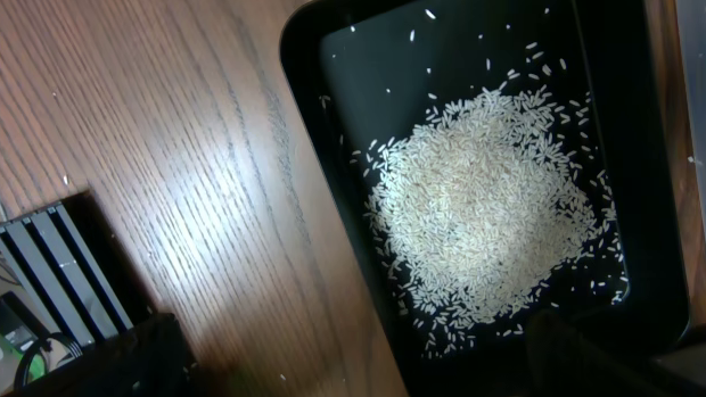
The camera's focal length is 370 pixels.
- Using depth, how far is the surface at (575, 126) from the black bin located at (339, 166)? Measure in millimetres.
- about 155 millimetres
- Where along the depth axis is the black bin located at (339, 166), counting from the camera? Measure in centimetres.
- about 24.7 centimetres
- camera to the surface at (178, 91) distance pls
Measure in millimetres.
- about 242 millimetres
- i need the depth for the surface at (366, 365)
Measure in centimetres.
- about 29.1 centimetres
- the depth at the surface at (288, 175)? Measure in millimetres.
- about 254 millimetres
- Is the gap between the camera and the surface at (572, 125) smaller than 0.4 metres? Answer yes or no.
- yes
